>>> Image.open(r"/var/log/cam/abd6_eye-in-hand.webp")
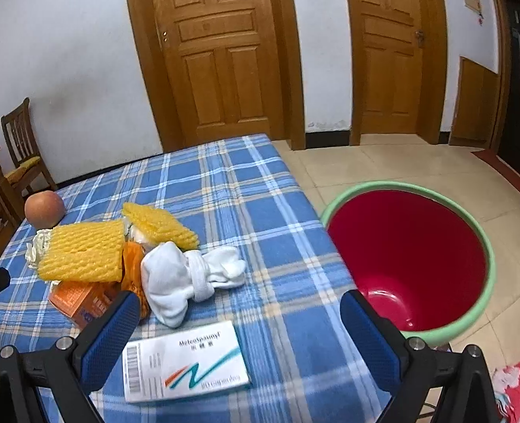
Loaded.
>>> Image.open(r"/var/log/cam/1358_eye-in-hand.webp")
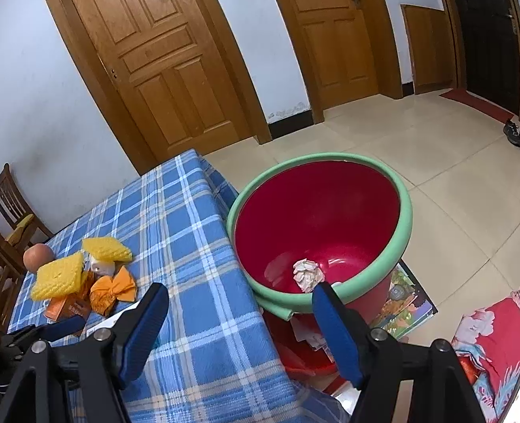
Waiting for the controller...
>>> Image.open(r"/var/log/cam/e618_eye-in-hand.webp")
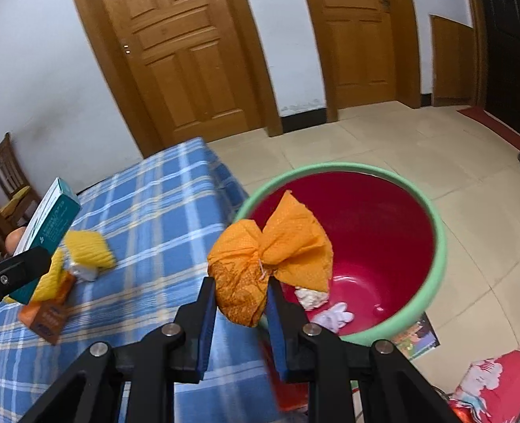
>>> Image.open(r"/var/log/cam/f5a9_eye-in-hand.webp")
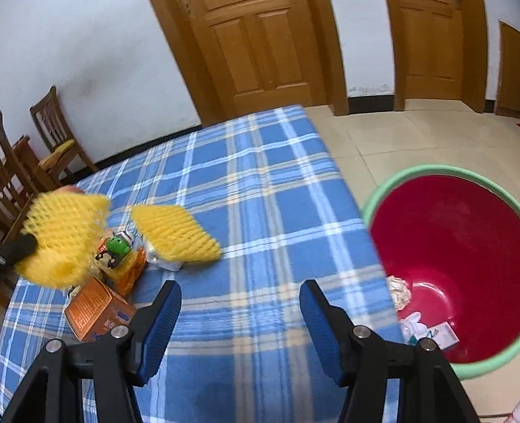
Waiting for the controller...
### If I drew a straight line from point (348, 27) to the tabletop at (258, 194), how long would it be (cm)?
141.0 centimetres

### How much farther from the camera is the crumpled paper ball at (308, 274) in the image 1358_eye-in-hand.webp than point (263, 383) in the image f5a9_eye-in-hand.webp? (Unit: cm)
33.2 centimetres

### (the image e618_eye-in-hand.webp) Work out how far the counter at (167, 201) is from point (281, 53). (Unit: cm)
139.8 centimetres

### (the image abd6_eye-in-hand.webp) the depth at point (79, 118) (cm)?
125.0 centimetres

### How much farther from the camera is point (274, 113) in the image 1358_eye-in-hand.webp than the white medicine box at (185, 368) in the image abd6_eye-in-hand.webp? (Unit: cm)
148.2 centimetres

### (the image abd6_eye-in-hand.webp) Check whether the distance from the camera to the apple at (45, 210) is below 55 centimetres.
yes

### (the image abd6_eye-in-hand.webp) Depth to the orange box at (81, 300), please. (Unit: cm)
14.3 centimetres

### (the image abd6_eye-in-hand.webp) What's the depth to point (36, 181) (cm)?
136.1 centimetres

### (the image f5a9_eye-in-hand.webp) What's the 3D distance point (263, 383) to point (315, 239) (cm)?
12.0 centimetres

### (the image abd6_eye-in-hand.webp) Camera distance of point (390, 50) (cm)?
141.3 centimetres

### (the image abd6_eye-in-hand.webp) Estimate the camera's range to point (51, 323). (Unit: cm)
16.4 centimetres

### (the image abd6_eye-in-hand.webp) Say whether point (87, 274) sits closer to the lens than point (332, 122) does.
yes

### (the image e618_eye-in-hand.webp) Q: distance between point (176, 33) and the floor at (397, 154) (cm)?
158.6 centimetres

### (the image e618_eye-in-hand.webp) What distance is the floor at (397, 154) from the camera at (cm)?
123.6 centimetres

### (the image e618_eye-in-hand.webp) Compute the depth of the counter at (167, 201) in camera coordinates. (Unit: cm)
31.3 centimetres

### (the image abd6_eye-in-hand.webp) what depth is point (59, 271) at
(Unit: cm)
13.5 centimetres

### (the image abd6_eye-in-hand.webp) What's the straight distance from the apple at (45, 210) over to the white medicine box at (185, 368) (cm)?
34.5 centimetres

